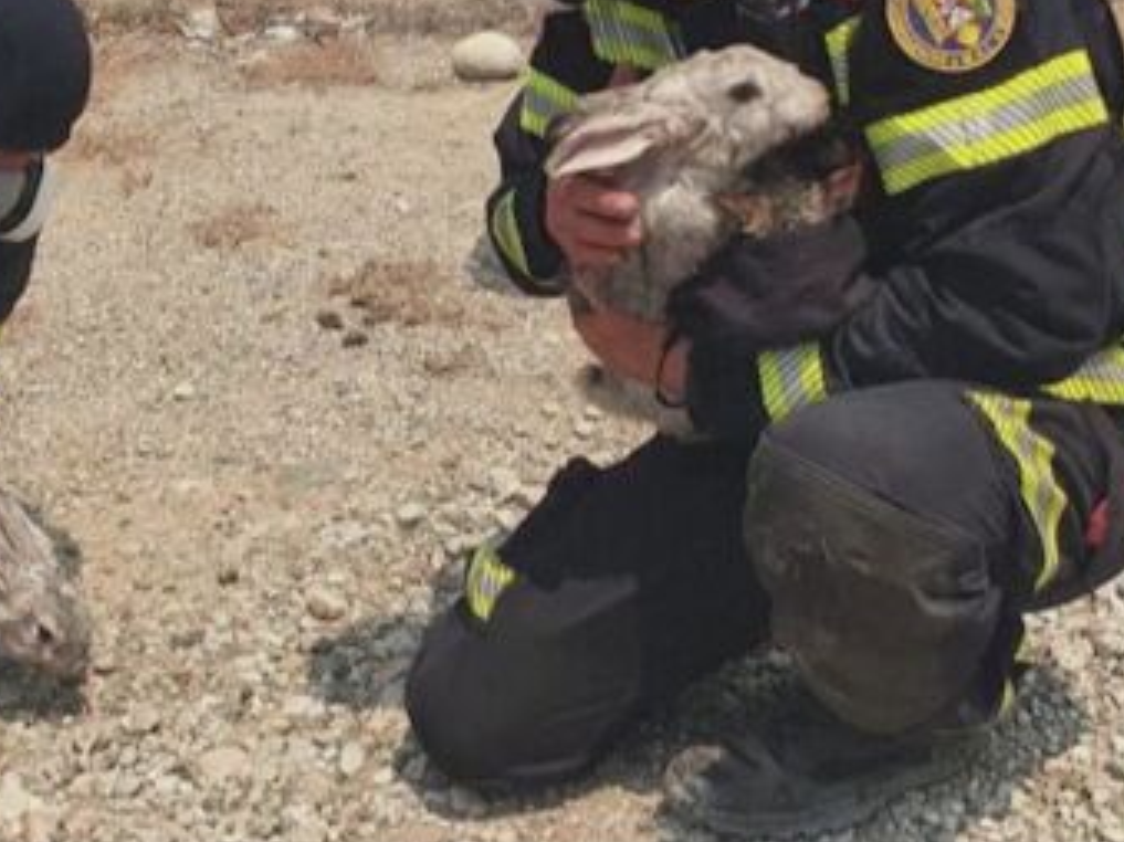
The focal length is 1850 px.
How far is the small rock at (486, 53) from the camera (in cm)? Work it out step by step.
Edge pixels: (447, 55), (526, 55)
Real size ≈ 29.1 cm
Size in the image = 526 - 447 = 79 px
Depth = focal length · real size / size in the image = 1850 · 29.1 / 79 = 681.5 cm
